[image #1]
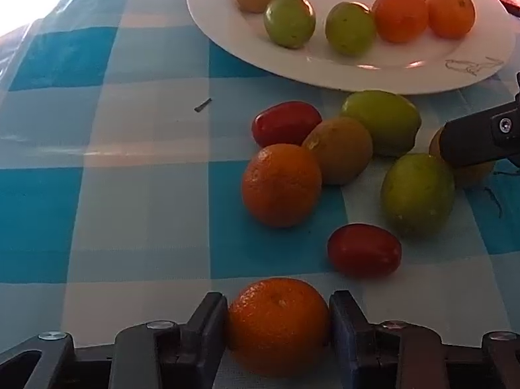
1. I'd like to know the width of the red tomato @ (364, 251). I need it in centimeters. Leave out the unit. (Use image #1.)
2.8
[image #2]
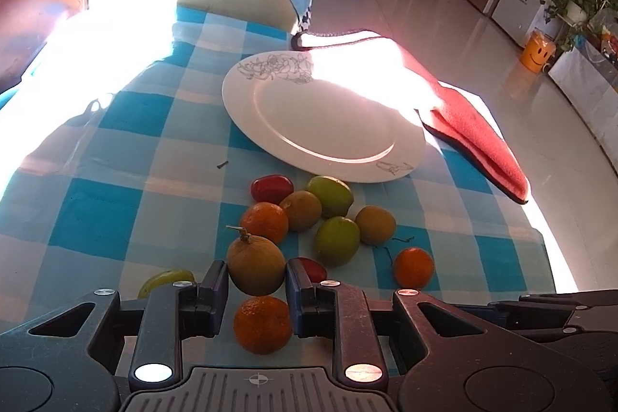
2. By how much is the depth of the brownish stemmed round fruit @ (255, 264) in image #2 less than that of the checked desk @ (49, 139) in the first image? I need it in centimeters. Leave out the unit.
7.4
